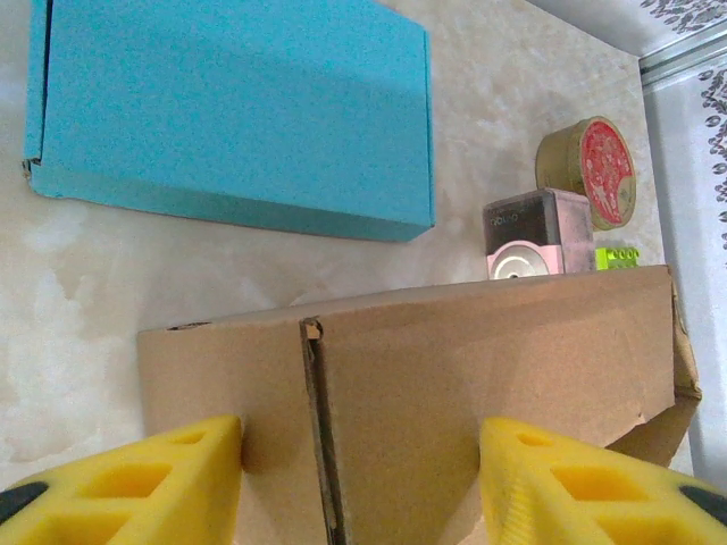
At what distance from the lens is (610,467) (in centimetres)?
7.0

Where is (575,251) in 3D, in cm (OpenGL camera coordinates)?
(15.0, 1.7, -30.3)

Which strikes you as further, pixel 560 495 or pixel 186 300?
pixel 186 300

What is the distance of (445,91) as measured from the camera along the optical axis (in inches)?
13.00

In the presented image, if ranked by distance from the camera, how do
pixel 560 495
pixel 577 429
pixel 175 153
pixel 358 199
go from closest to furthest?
1. pixel 560 495
2. pixel 577 429
3. pixel 175 153
4. pixel 358 199

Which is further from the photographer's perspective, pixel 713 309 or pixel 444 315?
pixel 713 309

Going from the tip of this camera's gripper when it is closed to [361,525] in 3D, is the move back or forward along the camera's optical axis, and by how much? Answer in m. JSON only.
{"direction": "back", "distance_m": 0.020}

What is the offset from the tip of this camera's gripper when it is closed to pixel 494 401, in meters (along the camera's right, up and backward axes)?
(0.029, 0.007, -0.002)

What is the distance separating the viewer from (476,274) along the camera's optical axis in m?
0.33

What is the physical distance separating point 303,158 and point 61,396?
0.15 metres

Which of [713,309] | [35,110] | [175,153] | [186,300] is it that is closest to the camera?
[35,110]

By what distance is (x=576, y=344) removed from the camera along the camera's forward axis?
11.8 cm

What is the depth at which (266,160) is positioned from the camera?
20.8 cm

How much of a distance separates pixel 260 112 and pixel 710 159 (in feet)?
1.96

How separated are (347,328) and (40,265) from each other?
0.16 metres

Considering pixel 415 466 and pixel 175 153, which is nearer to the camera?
pixel 415 466

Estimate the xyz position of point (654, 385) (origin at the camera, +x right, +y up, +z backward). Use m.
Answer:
(0.099, -0.036, -0.146)

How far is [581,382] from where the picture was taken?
11.8cm

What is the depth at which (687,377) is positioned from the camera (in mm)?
164

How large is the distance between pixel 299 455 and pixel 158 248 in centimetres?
15.8

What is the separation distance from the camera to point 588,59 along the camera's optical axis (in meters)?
0.47

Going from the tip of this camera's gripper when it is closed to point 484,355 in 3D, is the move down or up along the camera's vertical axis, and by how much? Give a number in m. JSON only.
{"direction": "up", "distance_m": 0.017}

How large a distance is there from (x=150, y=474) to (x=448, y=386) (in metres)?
0.06

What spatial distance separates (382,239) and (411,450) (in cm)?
20.0

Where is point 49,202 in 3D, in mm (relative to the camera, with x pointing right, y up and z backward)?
(-126, 30, -182)

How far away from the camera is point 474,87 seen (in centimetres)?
35.0

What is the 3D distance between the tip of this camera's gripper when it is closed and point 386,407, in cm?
1.9
